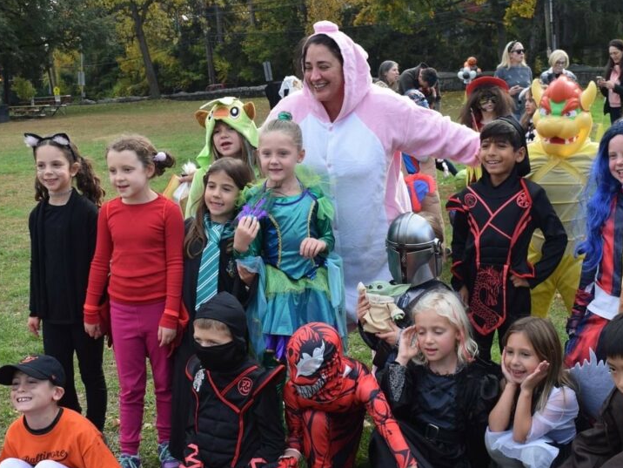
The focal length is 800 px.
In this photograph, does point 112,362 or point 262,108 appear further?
point 262,108

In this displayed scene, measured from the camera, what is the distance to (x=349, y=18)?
4054cm

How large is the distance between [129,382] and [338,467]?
118 cm

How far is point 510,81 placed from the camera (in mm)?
12512

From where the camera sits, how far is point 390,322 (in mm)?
3859

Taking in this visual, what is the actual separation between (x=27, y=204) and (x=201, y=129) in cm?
1048

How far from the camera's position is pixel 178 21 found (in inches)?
1752

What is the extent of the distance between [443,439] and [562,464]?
1.85ft

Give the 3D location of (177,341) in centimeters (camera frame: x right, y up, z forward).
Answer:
(-69, -56, 413)

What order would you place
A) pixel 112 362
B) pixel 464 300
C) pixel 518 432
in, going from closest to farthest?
1. pixel 518 432
2. pixel 464 300
3. pixel 112 362

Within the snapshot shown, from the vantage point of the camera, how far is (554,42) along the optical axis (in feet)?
104

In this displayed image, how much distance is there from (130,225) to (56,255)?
0.53m

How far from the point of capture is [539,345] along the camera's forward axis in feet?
11.4

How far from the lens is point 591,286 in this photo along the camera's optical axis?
403cm

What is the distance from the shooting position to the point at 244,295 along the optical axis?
12.9ft

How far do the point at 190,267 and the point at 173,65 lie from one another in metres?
43.5

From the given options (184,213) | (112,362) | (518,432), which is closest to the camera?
(518,432)

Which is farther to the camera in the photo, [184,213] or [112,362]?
[112,362]

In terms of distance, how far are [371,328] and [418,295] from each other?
0.90ft

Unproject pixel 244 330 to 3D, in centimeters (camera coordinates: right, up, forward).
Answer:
(-31, -44, 362)

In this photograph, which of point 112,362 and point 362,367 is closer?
point 362,367

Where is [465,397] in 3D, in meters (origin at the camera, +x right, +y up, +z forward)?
(0.72, -0.76, 3.69)

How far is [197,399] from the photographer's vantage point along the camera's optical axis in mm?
3737
